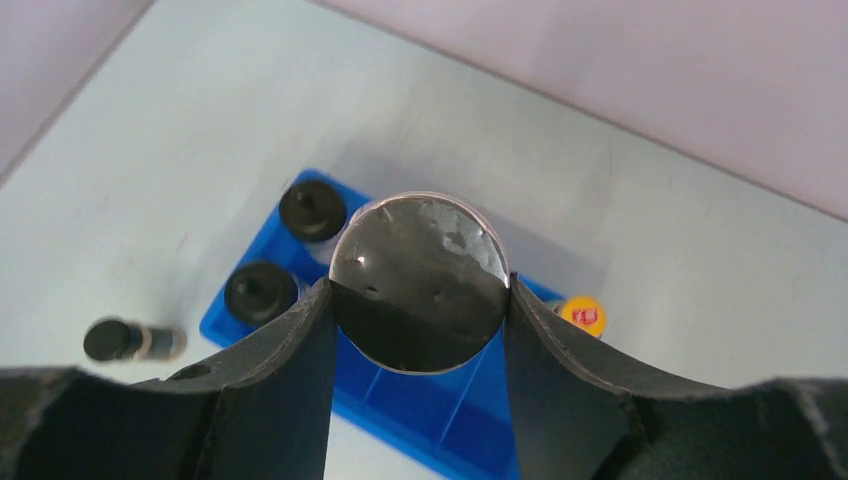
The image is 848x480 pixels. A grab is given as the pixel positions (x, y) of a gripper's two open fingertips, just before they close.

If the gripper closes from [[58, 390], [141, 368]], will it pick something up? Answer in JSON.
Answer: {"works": false, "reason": "slips"}

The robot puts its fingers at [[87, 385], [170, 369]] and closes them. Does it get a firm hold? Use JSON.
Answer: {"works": false, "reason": "slips"}

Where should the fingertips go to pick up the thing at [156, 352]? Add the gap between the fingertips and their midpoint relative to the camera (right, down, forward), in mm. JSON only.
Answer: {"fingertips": [[119, 375], [135, 310]], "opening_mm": 61, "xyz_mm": [-291, 99, 414]}

